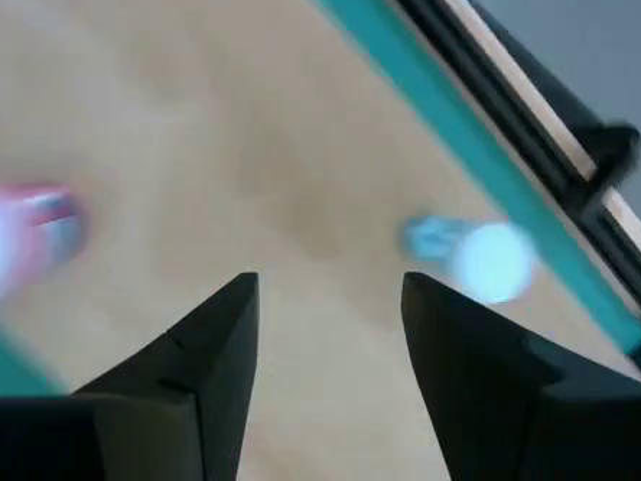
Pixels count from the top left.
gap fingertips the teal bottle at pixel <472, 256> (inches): 2.6
